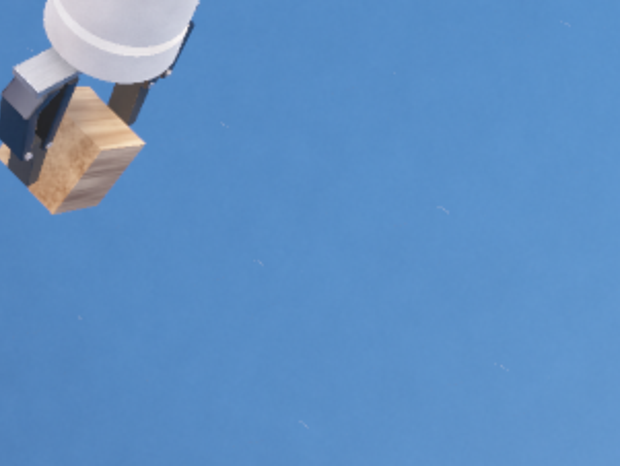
What depth would a depth sensor at the camera report for pixel x=289, y=42? I need it in inches. No need to be exact.
54 inches from the camera.

Tell me the distance from the viewpoint to the block seen at x=83, y=155. I need it in inches. No need to be exact.
34 inches from the camera.

Camera distance of pixel x=79, y=40? I need it in inches. No need to be exact.
30 inches or so.

